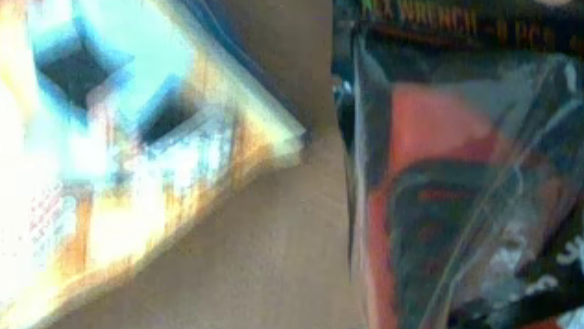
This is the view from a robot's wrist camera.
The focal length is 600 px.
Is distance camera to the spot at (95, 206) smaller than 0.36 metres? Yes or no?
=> yes
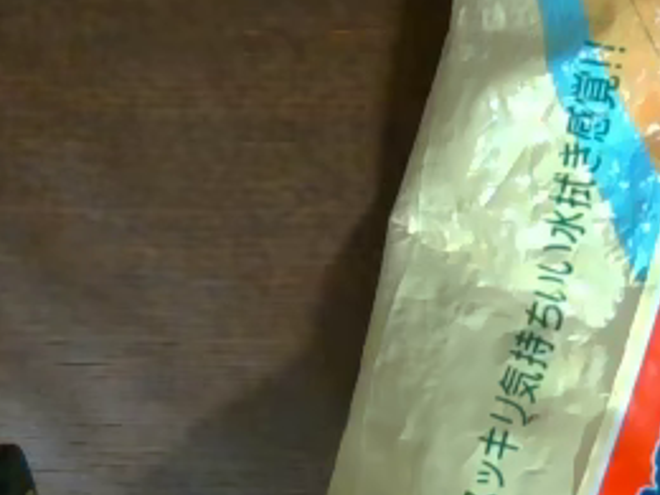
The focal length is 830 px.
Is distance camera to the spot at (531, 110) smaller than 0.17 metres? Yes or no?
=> yes
